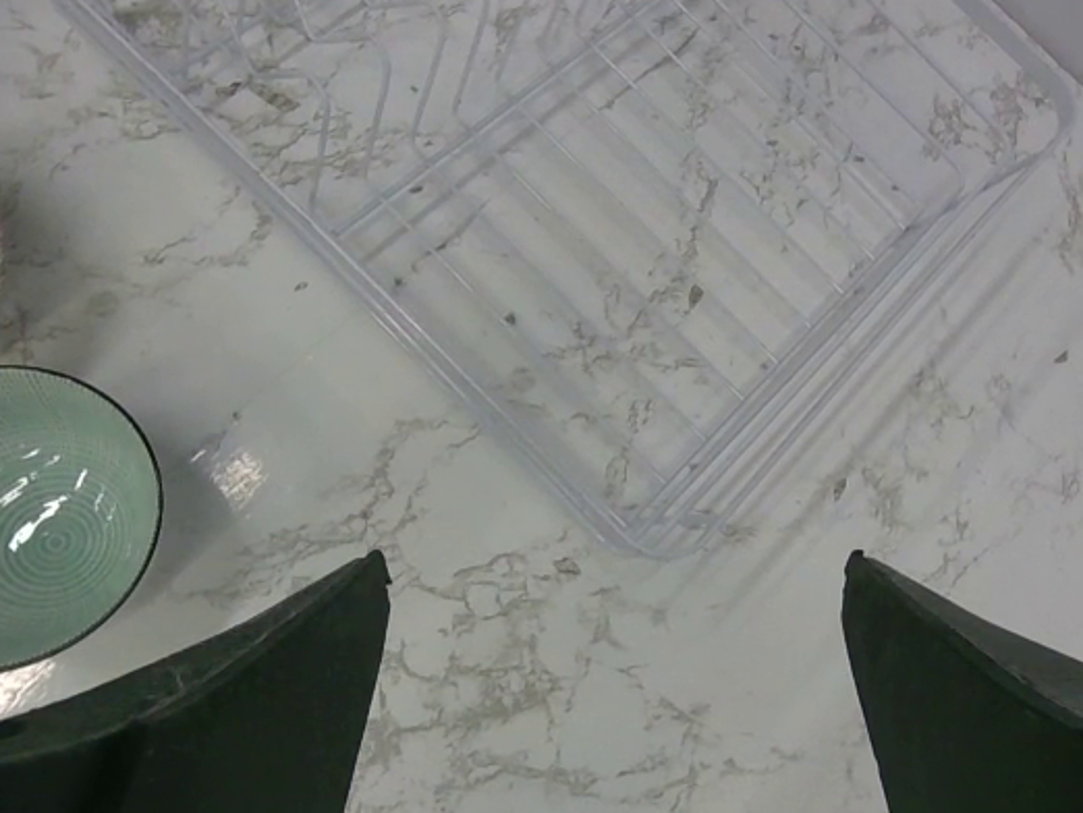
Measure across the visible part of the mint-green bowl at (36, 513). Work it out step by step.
Physical size ≈ 10.3 cm
Opposite edges: (63, 374), (63, 648)
Size in pixels = 648 − 374 = 274 px
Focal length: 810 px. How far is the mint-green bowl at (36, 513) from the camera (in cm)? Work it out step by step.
Distance = focal length × physical size ÷ size in pixels = 810 × 10.3 ÷ 274 = 30.4 cm
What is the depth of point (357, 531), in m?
0.372
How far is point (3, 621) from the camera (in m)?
0.311
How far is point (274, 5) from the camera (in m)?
0.423
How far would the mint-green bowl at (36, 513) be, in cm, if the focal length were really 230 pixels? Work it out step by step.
Distance = focal length × physical size ÷ size in pixels = 230 × 10.3 ÷ 274 = 8.6 cm
